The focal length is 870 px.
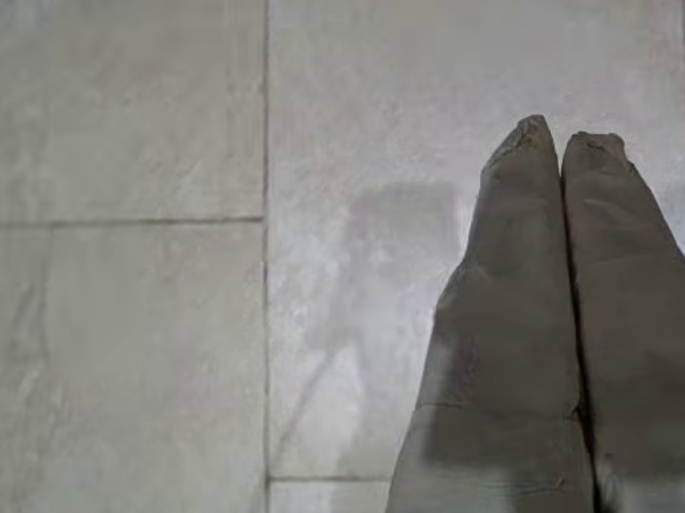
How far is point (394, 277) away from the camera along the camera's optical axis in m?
0.69

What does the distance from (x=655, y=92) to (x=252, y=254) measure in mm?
345

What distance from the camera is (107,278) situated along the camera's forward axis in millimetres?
744

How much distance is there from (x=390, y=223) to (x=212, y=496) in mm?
257

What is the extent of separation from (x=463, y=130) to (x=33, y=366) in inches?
15.73

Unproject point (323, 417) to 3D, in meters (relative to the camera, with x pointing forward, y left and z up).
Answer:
(0.696, 0.013, -0.125)

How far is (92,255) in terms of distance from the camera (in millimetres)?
748

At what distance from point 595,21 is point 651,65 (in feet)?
0.19

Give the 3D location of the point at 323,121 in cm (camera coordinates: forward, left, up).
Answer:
(70.6, 1.3, 11.0)

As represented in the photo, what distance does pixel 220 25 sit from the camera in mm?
730

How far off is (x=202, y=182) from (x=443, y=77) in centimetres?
21.3

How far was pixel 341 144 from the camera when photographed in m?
0.70

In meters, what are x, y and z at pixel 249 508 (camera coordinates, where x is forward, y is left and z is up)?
(0.708, 0.070, -0.197)

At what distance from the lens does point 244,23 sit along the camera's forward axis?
2.379 feet

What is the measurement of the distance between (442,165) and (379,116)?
0.213ft

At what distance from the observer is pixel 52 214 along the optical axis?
0.76 m

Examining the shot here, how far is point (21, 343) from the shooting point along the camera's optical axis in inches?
29.91

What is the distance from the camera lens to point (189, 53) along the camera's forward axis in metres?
0.73
